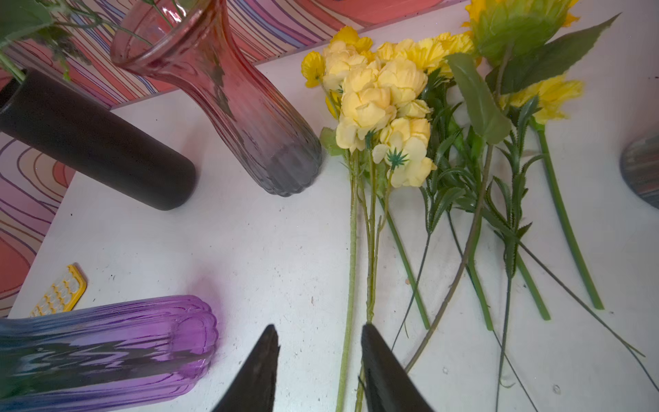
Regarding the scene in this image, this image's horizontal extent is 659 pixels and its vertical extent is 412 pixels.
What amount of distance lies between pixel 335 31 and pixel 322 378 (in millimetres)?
520

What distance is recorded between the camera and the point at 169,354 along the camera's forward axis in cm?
24.7

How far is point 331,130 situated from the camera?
0.343 meters

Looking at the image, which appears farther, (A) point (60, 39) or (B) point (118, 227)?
(B) point (118, 227)

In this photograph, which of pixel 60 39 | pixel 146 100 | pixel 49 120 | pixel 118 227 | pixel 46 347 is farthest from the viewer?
pixel 146 100

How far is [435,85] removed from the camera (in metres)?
0.259

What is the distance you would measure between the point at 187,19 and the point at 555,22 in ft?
0.953

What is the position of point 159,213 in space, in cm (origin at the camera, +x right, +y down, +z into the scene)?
(-29.3, 1.5, 42.8)

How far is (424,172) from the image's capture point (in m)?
0.229

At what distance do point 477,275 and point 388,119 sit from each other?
6.63 inches

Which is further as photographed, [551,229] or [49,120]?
[49,120]

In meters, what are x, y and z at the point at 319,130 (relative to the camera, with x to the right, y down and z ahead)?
(0.002, -0.109, 0.362)

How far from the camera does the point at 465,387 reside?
20.2 centimetres

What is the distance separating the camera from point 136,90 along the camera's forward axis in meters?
0.631

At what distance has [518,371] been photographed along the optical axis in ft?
0.636

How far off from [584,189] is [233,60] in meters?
0.342

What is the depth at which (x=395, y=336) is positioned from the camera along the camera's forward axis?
234 millimetres

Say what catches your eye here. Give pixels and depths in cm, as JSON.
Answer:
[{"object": "amber vase", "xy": [228, 89], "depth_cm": 20.5}]
